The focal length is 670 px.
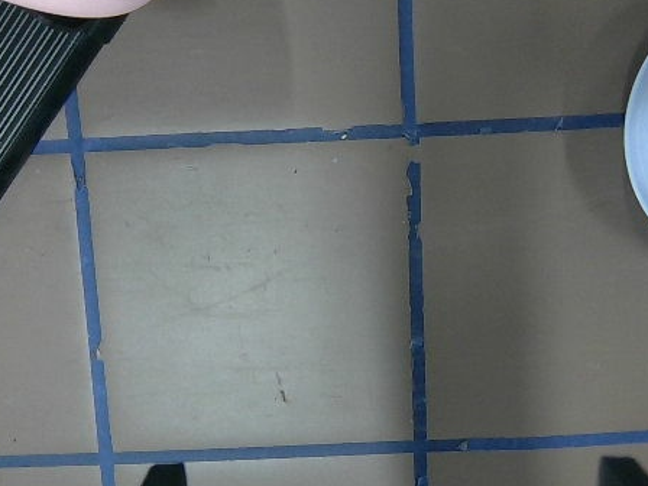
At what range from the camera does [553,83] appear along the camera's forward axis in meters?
0.470

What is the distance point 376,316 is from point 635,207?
0.204m

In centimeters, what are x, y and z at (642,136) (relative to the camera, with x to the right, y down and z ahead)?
(22.4, -7.5, 46.7)

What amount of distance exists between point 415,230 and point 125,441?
0.274 meters

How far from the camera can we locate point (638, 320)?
1.627 feet

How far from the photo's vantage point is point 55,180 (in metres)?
0.486

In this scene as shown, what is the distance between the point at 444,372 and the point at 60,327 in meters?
0.290

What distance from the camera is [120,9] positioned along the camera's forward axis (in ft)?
1.190

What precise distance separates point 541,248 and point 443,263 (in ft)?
0.239

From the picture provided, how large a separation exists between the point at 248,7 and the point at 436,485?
381mm

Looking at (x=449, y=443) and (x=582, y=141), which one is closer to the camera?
(x=582, y=141)

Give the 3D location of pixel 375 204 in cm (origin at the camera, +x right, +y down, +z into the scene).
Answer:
(3.7, -2.8, 48.6)

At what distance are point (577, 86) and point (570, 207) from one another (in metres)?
0.086

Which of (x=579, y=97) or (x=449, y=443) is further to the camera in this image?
(x=449, y=443)

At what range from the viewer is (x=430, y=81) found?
18.56 inches

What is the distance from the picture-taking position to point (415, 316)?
0.499 metres

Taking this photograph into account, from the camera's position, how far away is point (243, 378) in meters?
0.509

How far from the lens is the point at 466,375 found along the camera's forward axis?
505 millimetres

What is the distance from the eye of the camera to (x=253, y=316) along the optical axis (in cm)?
50.1

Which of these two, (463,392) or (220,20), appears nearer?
(220,20)

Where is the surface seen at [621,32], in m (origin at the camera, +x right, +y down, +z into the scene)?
(0.208, -0.147, 0.464)
